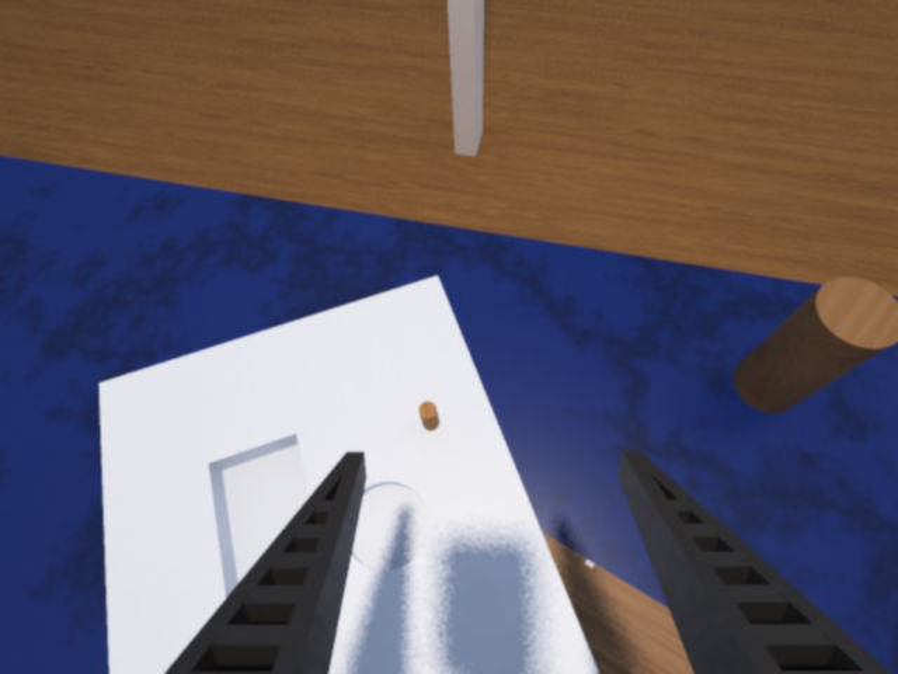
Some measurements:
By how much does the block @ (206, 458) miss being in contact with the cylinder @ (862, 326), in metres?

0.140

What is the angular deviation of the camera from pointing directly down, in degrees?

27

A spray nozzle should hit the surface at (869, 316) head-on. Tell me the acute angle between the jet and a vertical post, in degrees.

0

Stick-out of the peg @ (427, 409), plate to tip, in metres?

0.017

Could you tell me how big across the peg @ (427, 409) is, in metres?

0.008

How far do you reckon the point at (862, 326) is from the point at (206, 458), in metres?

0.283

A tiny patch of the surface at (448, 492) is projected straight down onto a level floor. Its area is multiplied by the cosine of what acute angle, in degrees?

0

